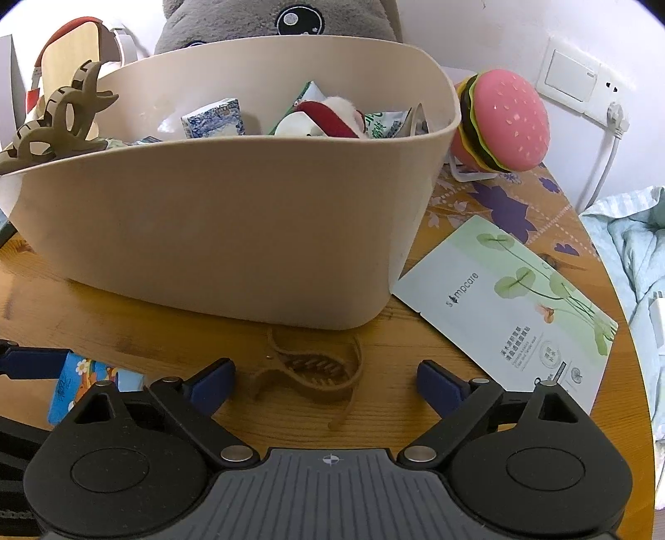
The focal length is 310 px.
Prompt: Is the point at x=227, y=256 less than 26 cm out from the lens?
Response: yep

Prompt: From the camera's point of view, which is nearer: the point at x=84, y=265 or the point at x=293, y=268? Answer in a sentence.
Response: The point at x=293, y=268 is closest.

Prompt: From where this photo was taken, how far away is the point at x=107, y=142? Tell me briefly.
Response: 13 cm from the camera.

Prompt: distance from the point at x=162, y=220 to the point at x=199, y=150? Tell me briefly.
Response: Close to 4 cm.

